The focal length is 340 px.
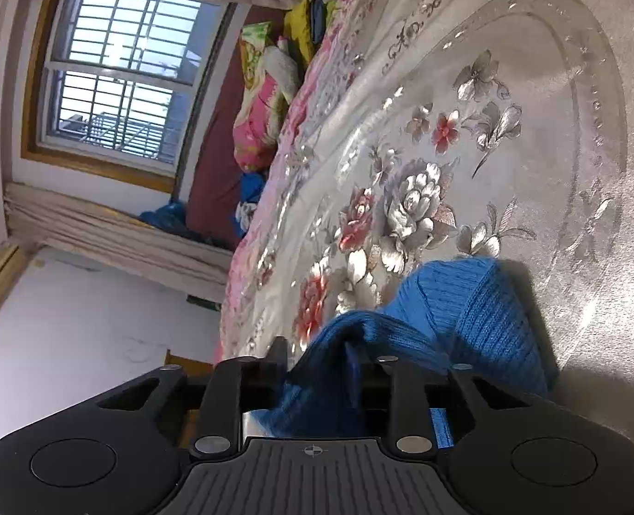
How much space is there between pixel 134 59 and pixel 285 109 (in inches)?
62.49

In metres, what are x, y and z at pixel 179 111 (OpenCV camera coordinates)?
(-0.978, -1.046, 2.162)

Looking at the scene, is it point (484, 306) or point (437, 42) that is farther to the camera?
point (437, 42)

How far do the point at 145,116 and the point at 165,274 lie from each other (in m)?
1.197

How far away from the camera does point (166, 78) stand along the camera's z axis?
1995 mm

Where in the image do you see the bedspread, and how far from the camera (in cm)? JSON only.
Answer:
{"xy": [544, 128], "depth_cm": 15.5}

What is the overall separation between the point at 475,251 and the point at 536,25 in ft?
0.563

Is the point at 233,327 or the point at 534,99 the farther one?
the point at 233,327

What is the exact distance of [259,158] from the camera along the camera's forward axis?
1692mm

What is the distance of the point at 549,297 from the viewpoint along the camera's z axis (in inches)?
5.34

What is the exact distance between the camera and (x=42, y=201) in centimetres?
205.0

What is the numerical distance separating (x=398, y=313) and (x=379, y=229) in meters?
0.112

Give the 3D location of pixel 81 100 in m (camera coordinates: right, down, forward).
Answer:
(-1.888, -1.268, 2.066)

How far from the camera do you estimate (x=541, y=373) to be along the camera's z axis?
117 millimetres

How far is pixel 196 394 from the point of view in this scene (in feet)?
0.269

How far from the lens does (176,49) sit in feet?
6.430

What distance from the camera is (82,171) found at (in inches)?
82.16

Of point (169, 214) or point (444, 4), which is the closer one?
point (444, 4)
